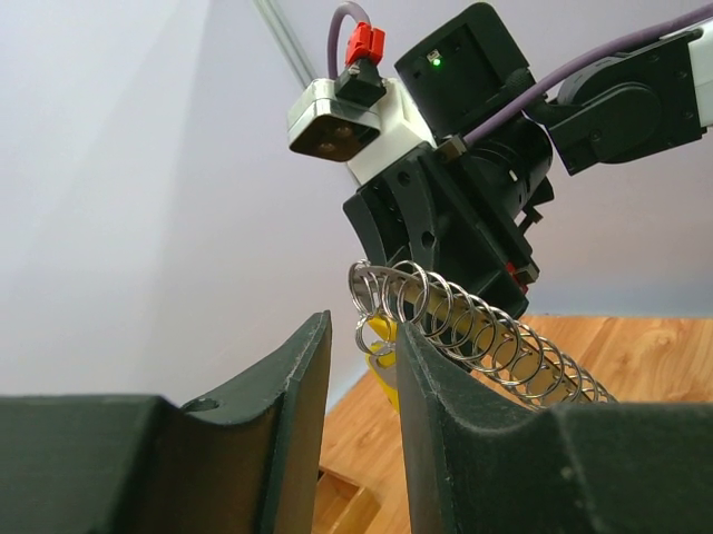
<question>Which is farther away in this picture, pixel x=85, y=111 or pixel x=289, y=76?</question>
<answer>Pixel x=289, y=76.</answer>
<question>Give an estimate of the distance between pixel x=539, y=65 and pixel x=106, y=213. (in centimetres) Round it.</question>
<answer>72 centimetres.</answer>
<question>I wonder if pixel x=171, y=384 is further away from the camera than pixel x=262, y=147. Write 1 for yes and 0 for no.</question>
<answer>0</answer>
<question>Kindly provide the distance between pixel x=85, y=111 and pixel x=137, y=405. (in centimetres) Round it.</question>
<answer>84 centimetres.</answer>
<question>Distance of pixel x=106, y=213 from the lens (centimetres)? Round it.</question>
<answer>71 centimetres.</answer>
<question>Please compute the straight-line distance between pixel x=171, y=384 and pixel x=289, y=76. (in centimetres) Round it.</question>
<answer>67 centimetres.</answer>
<question>How far back from the lens is pixel x=137, y=405 (centimetres)? Round it.</question>
<answer>3 centimetres.</answer>
<question>Let me know the depth of pixel x=539, y=65. (in centimetres) Round it.</question>
<answer>63 centimetres.</answer>
